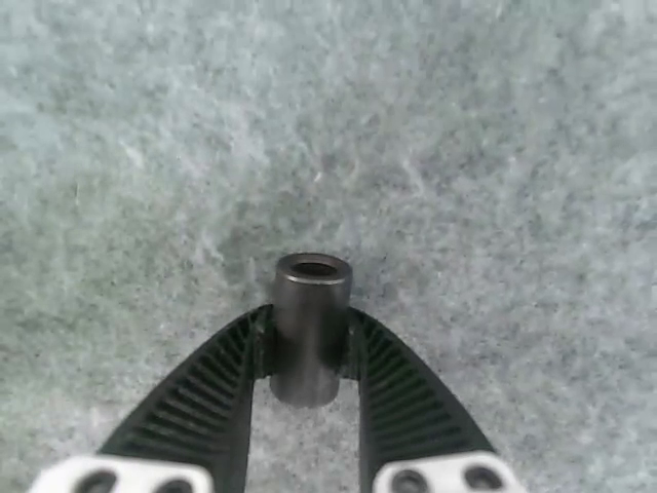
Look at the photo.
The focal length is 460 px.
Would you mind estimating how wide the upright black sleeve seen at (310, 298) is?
1.7 centimeters
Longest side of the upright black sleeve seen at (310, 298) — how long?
3.9 centimeters
